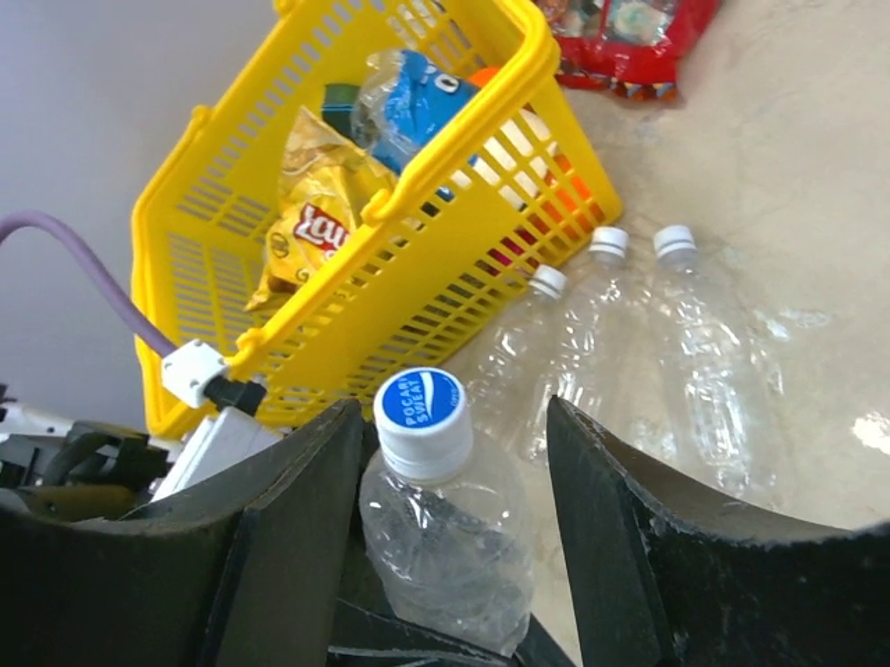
Does the left side of the frame lie nearer to the bottle cap at column 609, row 239 than the right side does? Return JSON.
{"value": "no"}

Would the bottle cap at column 609, row 239 need a longer hook than the white cap at column 422, row 410 to pull it in to the camera? Return JSON.
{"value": "yes"}

Stretching a string straight from the camera to each, which of the bottle cap at column 609, row 239 or the white cap at column 422, row 410 needs more string? Return JSON.
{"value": "the bottle cap"}

If this photo were printed on thin paper and held up to a light, would the white cap at column 422, row 410 look to the left or right of the bottle cap at column 609, row 239 when seen from the front? Return JSON.
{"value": "left"}

Rotate this image 180 degrees: would the bottle cap at column 609, row 239 then appear lower than the white cap at column 422, row 410? Return JSON.
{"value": "yes"}

